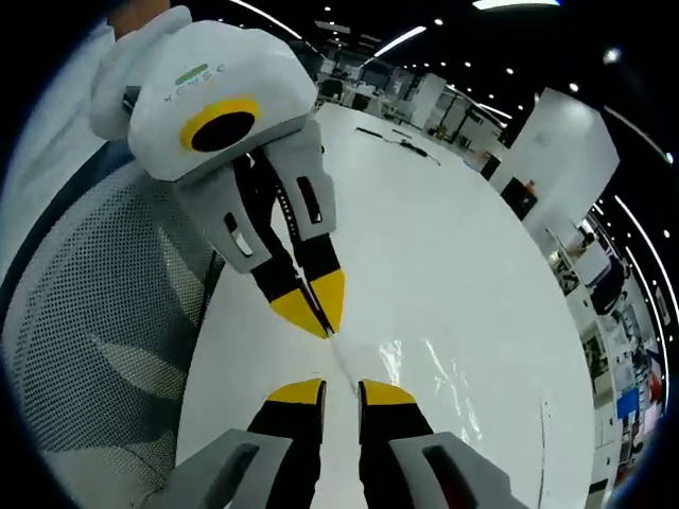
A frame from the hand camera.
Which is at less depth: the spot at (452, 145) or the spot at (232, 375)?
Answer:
the spot at (232, 375)
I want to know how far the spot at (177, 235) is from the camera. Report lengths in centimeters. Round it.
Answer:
19 centimeters
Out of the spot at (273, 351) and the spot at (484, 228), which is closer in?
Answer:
the spot at (273, 351)
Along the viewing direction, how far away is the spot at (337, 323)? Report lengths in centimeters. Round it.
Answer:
16 centimeters
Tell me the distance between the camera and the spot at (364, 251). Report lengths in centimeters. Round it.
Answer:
34 centimeters
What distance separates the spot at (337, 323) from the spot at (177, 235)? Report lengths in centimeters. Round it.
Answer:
19 centimeters
